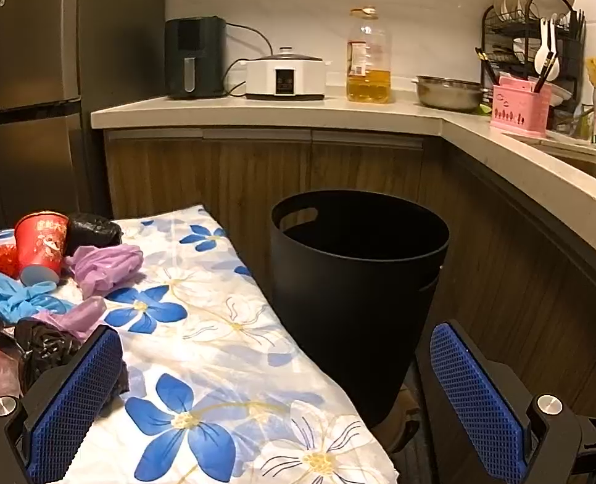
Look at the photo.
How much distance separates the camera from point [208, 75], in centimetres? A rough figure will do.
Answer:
I'd estimate 117 cm.
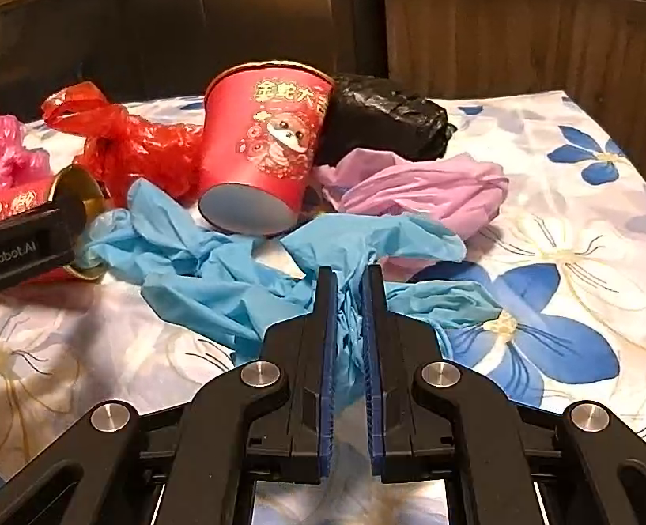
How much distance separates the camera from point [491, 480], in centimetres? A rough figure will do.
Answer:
I'd estimate 6 cm.
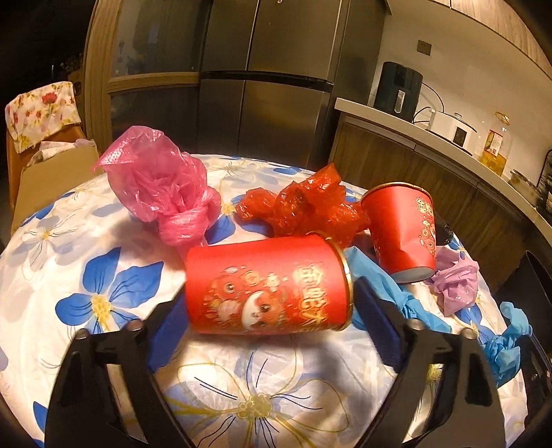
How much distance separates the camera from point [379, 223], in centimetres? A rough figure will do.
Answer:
I'd estimate 17 cm.
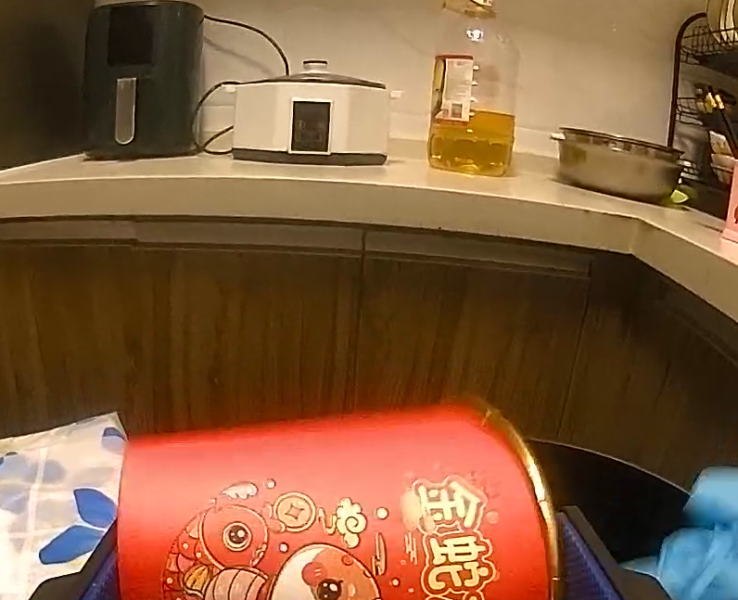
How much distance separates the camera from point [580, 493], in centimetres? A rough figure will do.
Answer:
I'd estimate 28 cm.
